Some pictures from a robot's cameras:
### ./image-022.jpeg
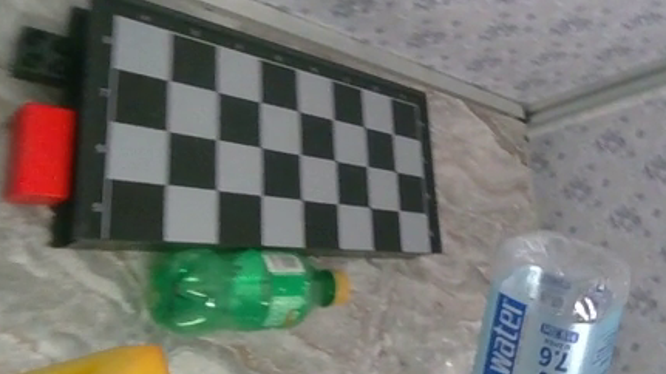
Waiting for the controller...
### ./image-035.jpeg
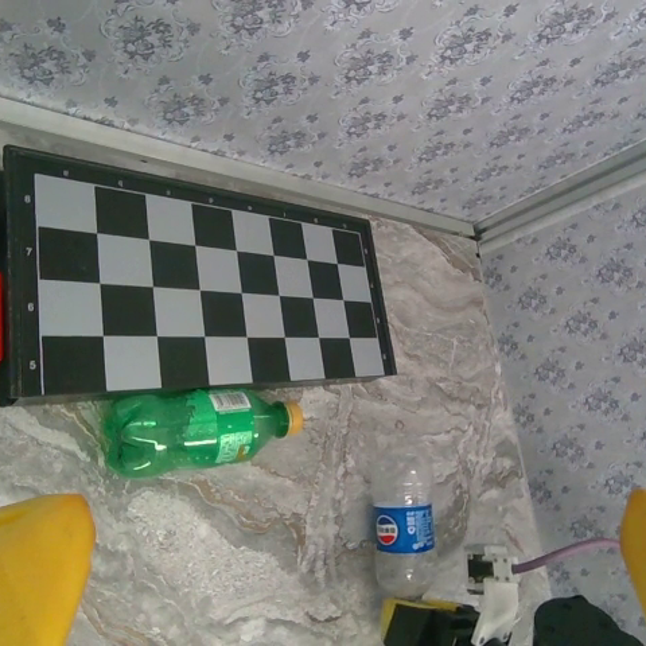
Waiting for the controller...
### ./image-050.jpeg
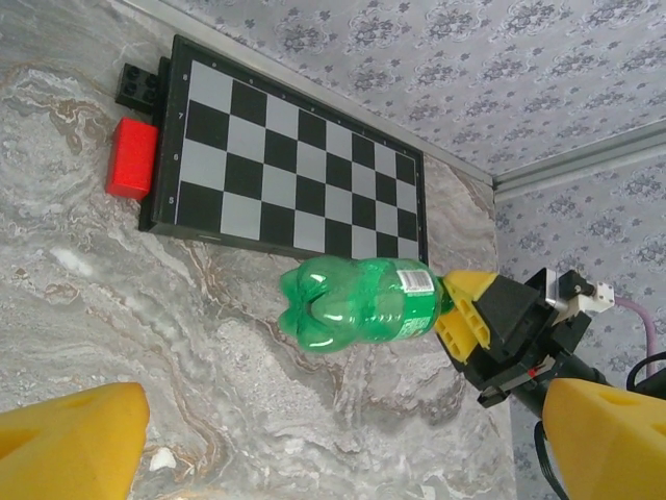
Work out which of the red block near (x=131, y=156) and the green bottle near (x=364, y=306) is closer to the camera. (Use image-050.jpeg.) the green bottle
